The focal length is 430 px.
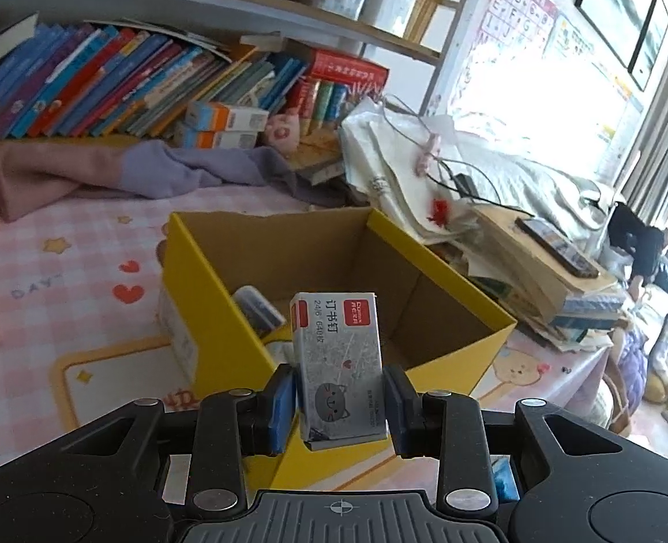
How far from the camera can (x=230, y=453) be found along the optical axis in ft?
0.24

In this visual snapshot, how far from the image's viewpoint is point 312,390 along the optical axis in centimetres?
13.2

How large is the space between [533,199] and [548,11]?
0.80 metres

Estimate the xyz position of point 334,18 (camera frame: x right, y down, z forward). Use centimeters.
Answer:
(-0.1, -44.1, 66.0)

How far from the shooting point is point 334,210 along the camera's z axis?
0.44 m

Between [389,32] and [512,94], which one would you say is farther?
[512,94]

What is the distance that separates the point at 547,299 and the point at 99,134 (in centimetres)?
74.8

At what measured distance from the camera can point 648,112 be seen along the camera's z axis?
263.8 cm

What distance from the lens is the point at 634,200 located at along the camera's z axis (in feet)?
9.55

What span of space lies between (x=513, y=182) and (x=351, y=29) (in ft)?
3.24

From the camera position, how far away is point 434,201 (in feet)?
2.34

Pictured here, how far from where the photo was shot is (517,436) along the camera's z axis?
0.289 feet

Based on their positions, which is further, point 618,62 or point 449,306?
point 618,62

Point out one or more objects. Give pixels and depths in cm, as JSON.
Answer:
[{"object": "pink tabletop", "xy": [53, 287], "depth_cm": 37.0}, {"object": "open yellow box", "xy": [221, 328], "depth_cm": 27.4}, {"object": "staple box", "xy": [339, 365], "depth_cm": 13.6}]

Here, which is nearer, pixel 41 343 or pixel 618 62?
pixel 41 343

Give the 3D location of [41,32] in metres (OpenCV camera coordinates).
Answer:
(-0.444, -0.359, 0.464)

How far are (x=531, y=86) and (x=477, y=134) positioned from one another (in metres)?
0.39

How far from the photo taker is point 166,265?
13.78 inches
